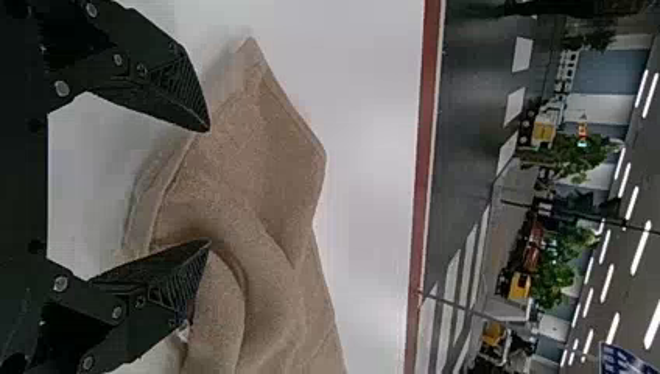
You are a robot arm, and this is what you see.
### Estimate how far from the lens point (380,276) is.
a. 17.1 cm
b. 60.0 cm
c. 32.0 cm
b. 60.0 cm

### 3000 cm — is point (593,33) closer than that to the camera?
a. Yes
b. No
a. Yes

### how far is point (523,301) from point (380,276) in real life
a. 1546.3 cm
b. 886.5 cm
b. 886.5 cm

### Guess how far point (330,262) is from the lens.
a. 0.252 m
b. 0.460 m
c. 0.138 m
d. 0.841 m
b. 0.460 m

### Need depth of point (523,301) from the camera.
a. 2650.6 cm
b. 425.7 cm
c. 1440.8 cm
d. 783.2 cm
d. 783.2 cm

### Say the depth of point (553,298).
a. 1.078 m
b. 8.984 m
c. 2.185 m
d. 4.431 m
b. 8.984 m

